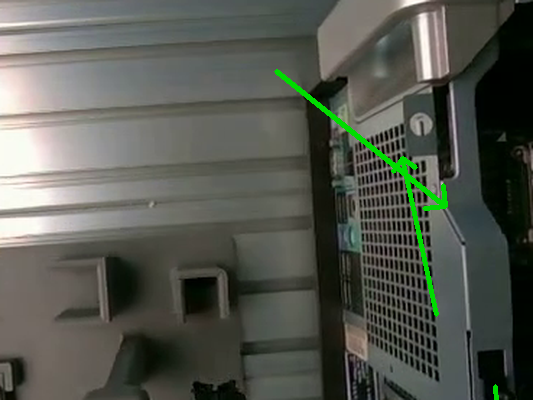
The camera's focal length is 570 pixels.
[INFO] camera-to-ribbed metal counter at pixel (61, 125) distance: 36 centimetres.
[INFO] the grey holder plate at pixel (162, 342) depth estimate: 36 centimetres.
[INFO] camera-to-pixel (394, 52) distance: 26 centimetres.
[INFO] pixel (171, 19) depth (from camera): 37 centimetres.
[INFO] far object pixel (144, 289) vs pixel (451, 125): Pixel (144, 289).
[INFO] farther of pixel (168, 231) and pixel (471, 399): Pixel (168, 231).
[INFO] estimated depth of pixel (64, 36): 36 centimetres.
